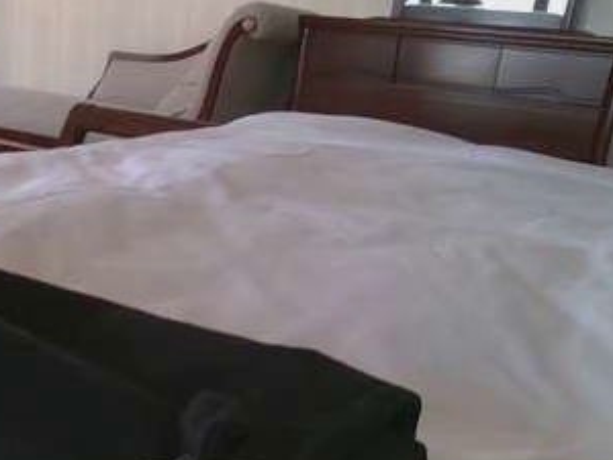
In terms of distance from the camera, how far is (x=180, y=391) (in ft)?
1.00

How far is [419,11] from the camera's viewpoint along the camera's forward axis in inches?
137.95

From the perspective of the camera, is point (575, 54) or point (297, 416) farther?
point (575, 54)

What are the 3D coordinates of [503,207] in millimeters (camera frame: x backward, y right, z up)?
(-898, 203, 21)

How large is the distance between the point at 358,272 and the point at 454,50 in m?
2.57

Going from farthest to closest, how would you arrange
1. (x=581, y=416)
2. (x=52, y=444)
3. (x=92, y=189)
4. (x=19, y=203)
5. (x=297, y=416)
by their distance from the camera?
(x=92, y=189) > (x=19, y=203) > (x=581, y=416) > (x=297, y=416) > (x=52, y=444)

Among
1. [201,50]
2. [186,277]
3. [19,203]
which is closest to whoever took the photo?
[186,277]

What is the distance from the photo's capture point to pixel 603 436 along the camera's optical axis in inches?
16.63

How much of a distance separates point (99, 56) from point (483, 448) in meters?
4.09

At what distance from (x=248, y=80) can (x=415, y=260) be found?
271.5 cm

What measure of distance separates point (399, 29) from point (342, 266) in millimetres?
2622

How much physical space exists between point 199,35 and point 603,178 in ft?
9.75

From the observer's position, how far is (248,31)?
302.9 centimetres

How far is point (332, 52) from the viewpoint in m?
3.19

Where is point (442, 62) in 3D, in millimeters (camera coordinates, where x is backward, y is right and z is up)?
(-3051, 468, 592)

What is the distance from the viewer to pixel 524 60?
9.699ft

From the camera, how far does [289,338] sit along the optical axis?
18.13 inches

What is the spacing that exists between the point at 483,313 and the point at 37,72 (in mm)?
4215

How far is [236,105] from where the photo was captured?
3.25m

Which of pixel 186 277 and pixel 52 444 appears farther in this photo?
pixel 186 277

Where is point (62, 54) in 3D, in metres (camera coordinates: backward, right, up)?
(-4.255, -1.316, 0.955)

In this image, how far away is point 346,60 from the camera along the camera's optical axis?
125.09 inches
